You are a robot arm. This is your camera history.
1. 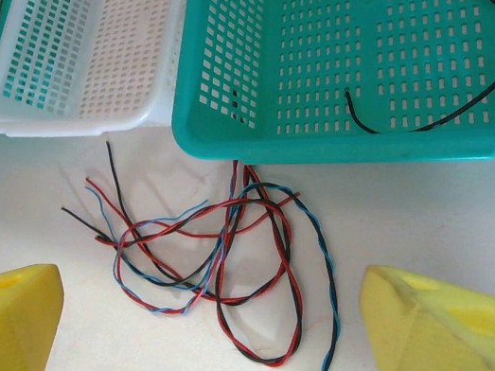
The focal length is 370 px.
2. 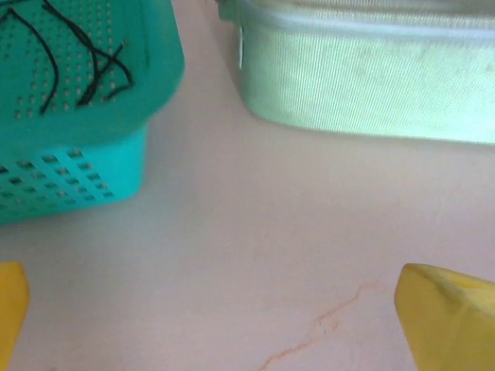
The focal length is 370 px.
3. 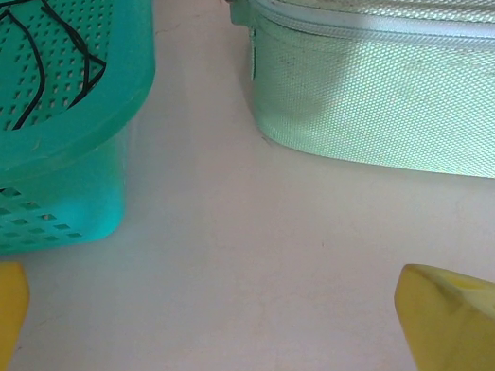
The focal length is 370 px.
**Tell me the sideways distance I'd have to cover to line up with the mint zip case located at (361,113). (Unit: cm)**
I'd say 6.8 centimetres right.

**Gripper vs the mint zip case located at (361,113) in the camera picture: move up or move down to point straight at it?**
Move the hand up.

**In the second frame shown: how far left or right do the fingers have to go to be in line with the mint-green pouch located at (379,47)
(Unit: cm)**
I'd say 8.5 centimetres right.

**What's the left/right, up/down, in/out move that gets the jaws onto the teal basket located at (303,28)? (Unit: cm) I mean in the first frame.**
It's 9.2 centimetres right, 1.5 centimetres up and 31.7 centimetres forward.

